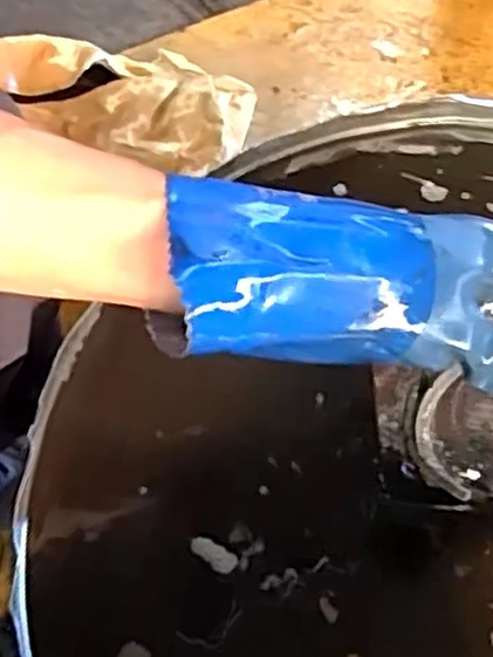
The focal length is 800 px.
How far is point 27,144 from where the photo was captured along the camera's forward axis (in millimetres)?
357

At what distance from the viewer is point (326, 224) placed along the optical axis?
1.166 ft

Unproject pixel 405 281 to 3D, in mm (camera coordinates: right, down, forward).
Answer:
(71, -21, 355)

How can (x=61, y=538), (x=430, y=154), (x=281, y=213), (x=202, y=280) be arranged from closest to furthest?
(x=202, y=280)
(x=281, y=213)
(x=61, y=538)
(x=430, y=154)

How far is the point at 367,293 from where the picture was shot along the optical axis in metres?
0.35

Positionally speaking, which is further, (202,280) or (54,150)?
(54,150)

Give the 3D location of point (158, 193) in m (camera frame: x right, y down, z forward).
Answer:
(-0.039, -0.061, 0.362)

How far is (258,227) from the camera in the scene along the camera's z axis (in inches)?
13.55

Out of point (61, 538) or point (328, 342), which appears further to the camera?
point (61, 538)

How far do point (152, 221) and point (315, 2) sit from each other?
3.674ft

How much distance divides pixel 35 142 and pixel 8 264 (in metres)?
0.06

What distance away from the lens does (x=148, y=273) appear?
367 millimetres

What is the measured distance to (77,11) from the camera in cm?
132.2

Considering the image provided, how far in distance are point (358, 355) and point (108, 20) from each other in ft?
3.68

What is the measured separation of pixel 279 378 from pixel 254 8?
978mm

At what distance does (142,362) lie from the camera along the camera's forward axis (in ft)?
1.84

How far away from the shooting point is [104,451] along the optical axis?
0.55m

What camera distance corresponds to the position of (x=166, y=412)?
1.834 feet

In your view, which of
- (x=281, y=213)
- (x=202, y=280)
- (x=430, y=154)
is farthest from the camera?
(x=430, y=154)

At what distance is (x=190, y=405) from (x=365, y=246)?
0.24m

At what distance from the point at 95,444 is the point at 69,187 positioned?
0.23m

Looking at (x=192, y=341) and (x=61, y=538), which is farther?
(x=61, y=538)

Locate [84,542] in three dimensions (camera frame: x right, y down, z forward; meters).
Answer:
(-0.093, 0.122, 0.531)
